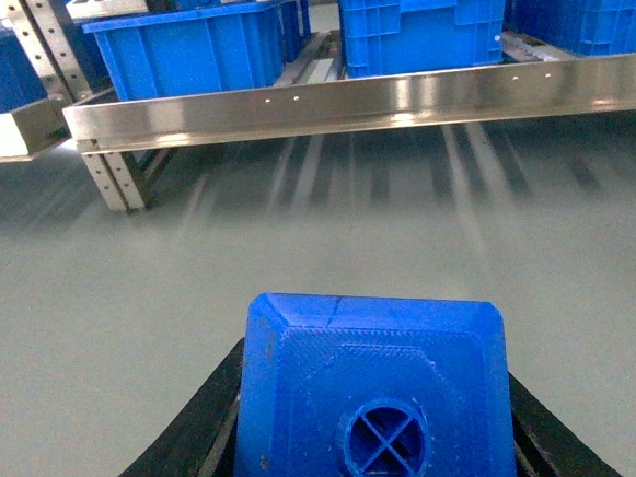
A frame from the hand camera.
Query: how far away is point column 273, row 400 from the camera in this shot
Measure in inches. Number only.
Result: 2.6
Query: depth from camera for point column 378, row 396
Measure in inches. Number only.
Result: 2.6
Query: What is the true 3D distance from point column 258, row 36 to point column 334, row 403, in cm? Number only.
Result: 87.9
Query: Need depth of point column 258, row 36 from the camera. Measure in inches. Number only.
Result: 32.9
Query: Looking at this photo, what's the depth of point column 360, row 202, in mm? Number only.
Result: 1172
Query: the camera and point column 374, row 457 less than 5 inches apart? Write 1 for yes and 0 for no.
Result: 1
